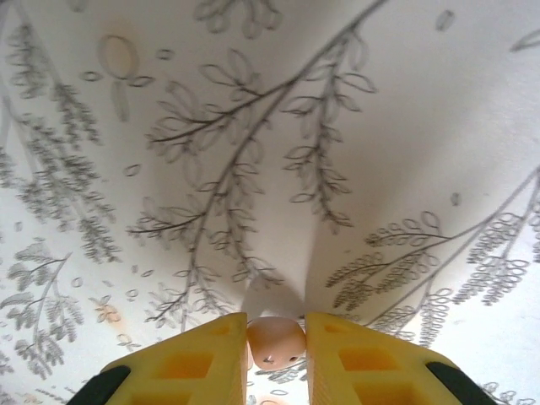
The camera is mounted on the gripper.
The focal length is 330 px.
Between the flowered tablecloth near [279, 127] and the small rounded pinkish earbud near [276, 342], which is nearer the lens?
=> Should be the flowered tablecloth.
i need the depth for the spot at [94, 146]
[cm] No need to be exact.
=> 9 centimetres.
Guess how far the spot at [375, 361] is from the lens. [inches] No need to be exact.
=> The spot at [375, 361] sits about 3 inches away.
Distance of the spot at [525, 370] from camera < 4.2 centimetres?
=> no
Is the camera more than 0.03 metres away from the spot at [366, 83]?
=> yes
